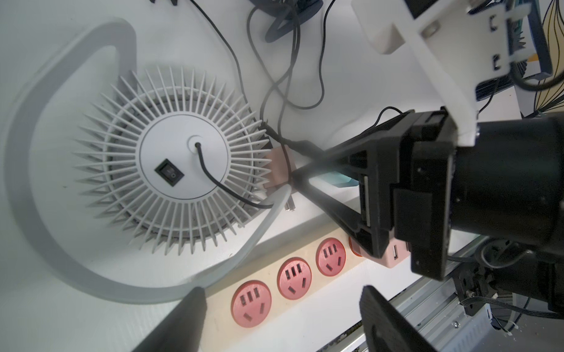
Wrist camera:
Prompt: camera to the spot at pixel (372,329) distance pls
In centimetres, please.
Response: Roughly 8.2 cm.

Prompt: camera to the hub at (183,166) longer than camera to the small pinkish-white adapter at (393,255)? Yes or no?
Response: No

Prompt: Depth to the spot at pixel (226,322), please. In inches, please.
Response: It's roughly 6.9 in from the lens.

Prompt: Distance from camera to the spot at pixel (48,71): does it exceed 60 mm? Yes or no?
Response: Yes

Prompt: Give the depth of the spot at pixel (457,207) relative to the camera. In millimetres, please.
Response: 104 mm.

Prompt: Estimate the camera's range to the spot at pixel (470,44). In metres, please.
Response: 0.097 m or so.

